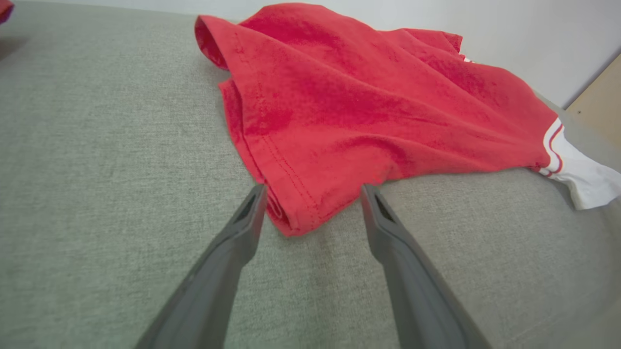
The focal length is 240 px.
Depth order question: does the surface at (386, 91) come after the surface at (136, 111) going away from the camera?
1) No 2) Yes
2) Yes
Is the surface at (200, 70) nearer the camera than the surface at (456, 222), or is it the reverse?
1) the surface at (456, 222) 2) the surface at (200, 70)
1) the surface at (456, 222)
How far is the surface at (135, 292) to the surface at (136, 111)?
1) 239 mm 2) 111 mm 3) 51 mm
2) 111 mm
Give the 3D distance separating the surface at (456, 222) and the surface at (410, 160).
1) 28 mm 2) 50 mm 3) 91 mm
2) 50 mm
Is the surface at (135, 292) at a shallower depth than the surface at (516, 34)?
1) Yes 2) No
1) Yes
From where this photo was taken, how far away is the surface at (410, 160)?
1) 169 mm 2) 82 mm
1) 169 mm
